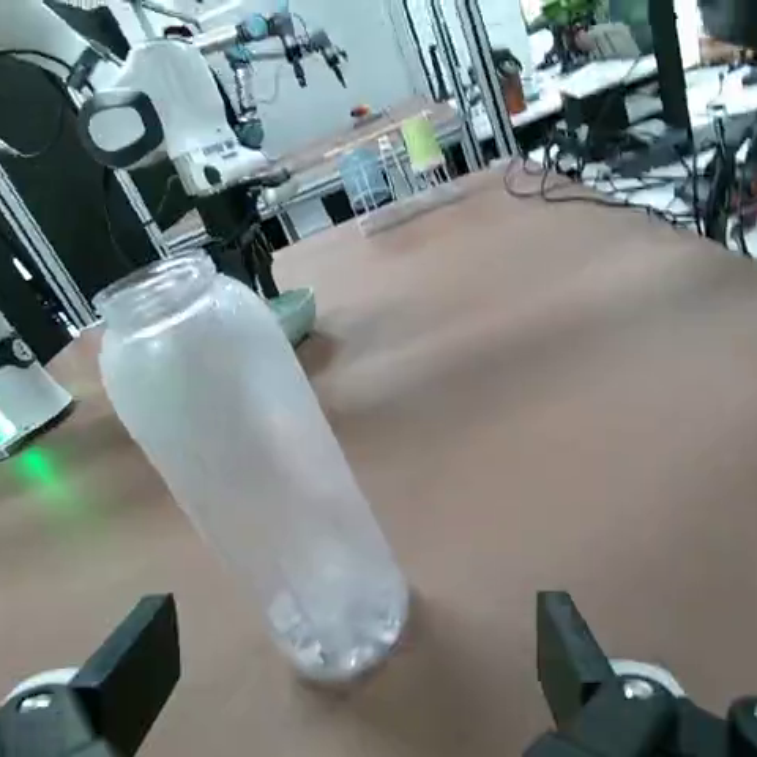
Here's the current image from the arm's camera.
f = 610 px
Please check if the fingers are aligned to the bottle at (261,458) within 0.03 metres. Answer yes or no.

No

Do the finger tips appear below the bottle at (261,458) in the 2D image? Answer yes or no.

Yes

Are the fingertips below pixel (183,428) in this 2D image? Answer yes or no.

Yes

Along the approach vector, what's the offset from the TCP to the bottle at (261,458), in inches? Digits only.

5

